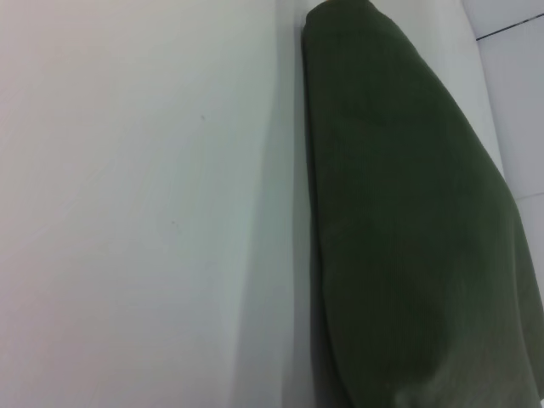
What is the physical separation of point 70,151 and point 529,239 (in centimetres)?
92.3

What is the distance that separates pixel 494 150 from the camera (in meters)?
0.922

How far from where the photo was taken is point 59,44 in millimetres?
143

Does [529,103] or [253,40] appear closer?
[253,40]

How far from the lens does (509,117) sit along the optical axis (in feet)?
3.326

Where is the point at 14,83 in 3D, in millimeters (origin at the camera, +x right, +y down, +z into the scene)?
(-62, -30, 128)

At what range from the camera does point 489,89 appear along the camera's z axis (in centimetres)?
105.7

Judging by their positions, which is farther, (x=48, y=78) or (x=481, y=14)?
(x=481, y=14)

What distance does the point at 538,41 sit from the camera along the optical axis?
3.385ft

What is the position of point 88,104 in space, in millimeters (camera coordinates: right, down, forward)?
(-50, -29, 147)

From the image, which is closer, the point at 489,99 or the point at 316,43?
the point at 316,43

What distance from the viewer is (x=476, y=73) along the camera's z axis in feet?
3.148

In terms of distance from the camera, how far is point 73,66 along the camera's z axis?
0.146 metres

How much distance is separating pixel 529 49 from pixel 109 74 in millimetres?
1084

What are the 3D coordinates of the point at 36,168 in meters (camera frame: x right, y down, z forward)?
(-0.056, -0.009, 0.128)

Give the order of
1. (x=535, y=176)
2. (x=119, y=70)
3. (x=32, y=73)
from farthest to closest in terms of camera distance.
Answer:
(x=535, y=176) → (x=119, y=70) → (x=32, y=73)

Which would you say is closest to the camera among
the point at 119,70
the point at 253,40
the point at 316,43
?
the point at 119,70

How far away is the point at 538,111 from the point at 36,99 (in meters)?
1.036

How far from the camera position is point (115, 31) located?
0.164 m

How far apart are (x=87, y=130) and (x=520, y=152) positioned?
3.233 feet

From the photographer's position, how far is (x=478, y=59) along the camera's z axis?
41.16 inches

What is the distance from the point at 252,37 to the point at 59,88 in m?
0.124

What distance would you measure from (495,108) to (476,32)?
0.179 meters
